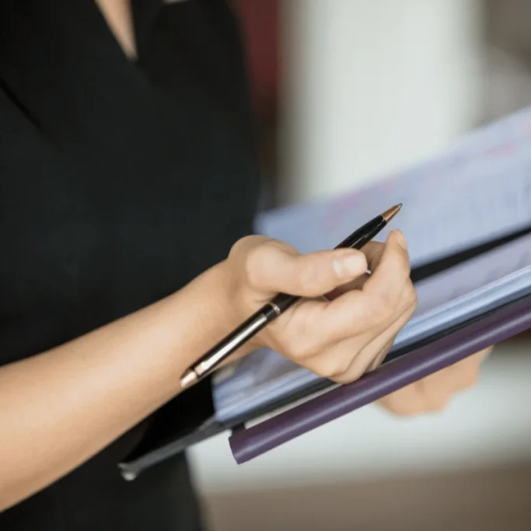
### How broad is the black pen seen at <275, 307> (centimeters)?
0.8 cm

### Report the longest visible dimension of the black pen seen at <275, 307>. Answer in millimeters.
133 mm

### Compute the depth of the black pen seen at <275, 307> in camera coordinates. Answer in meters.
0.482 m

